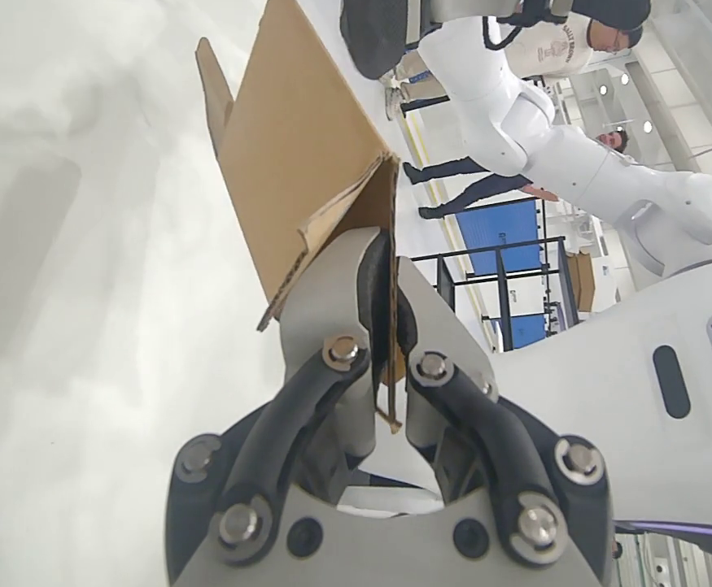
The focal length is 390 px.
1. Camera-wise, the point at [482, 388] or the point at [671, 584], which is closer?
The point at [482, 388]
2. Which is the more faraway one, the point at [661, 580] or the point at [357, 341]?
The point at [661, 580]
3. What's the depth to the point at [503, 279], in centimeters?
216.4 centimeters
4. How far back from the lens is the point at [353, 259], in centimeters?
10.8 centimeters
5. Tell me how far it is between the point at [357, 341] and the point at [661, 580]. I need it in centimeters.
567.5 centimeters
6. I'd like the distance from the camera to the point at [294, 452]. I need it in centimeters.
7.4 centimeters
7. How far would I have to move to get from the point at [353, 259] to the point at [503, 279] in a straight line, in centimeters?
222.3 centimeters
